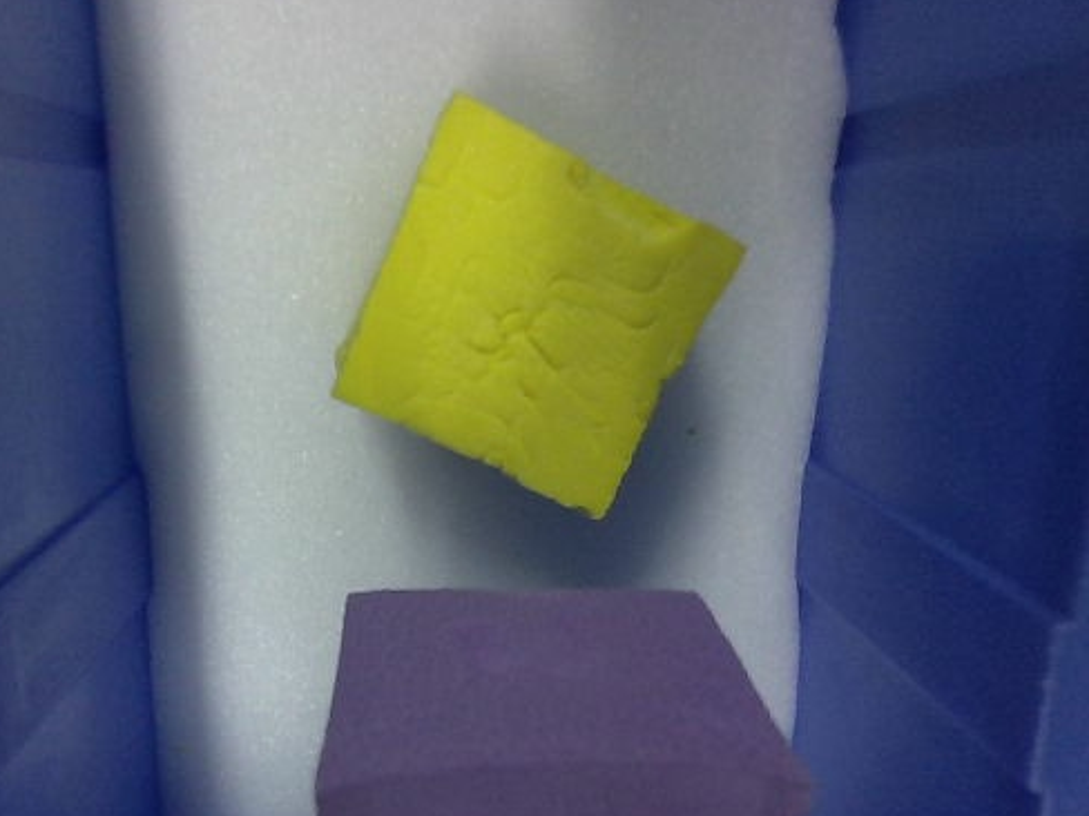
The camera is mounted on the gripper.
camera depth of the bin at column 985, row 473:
19cm.
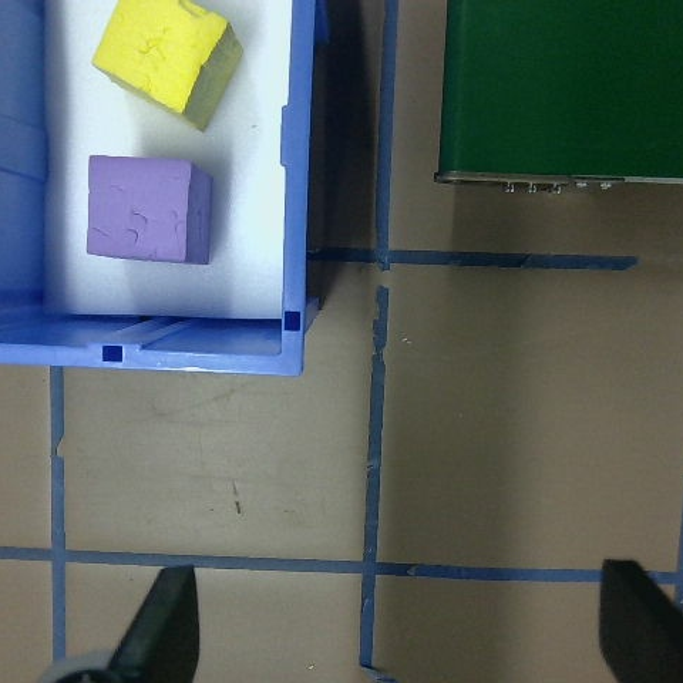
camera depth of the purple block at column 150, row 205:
38cm.
